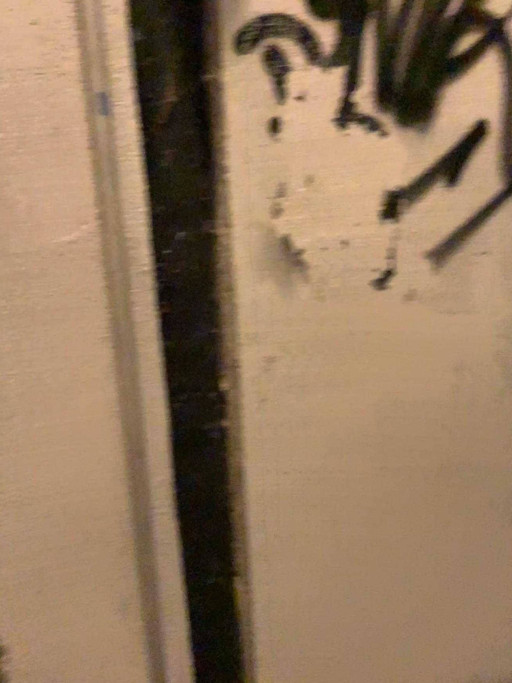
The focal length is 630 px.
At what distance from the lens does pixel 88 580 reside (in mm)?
1013

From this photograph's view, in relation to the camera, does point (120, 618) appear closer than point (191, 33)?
No

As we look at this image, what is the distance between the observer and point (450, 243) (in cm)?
114

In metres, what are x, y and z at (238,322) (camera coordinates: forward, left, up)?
(1.02, 0.03, 0.03)

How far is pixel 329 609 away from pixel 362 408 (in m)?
0.44

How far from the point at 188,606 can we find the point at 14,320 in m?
0.64

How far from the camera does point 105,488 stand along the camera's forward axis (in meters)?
0.99

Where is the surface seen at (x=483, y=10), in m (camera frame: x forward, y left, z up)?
(1.05, -0.38, 0.55)

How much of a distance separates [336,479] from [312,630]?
34cm

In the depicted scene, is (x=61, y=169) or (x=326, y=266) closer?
(x=61, y=169)

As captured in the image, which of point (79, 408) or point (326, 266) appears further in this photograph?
point (326, 266)

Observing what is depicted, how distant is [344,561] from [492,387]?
46 centimetres

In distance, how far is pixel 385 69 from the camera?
3.37 feet

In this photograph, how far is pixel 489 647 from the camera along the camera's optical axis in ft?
5.19

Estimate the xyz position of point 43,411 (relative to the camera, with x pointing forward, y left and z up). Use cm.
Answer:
(91, 31, -10)

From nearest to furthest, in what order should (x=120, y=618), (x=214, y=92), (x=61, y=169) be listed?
(x=61, y=169) < (x=214, y=92) < (x=120, y=618)

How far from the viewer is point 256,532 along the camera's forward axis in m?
1.15

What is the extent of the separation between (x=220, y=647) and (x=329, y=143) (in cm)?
94

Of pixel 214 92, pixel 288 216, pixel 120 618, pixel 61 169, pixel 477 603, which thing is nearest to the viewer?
pixel 61 169

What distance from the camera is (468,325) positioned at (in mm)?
1195

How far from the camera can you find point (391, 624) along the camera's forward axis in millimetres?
1390

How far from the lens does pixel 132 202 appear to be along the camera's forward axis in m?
0.90

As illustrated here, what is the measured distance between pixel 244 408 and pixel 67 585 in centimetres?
40
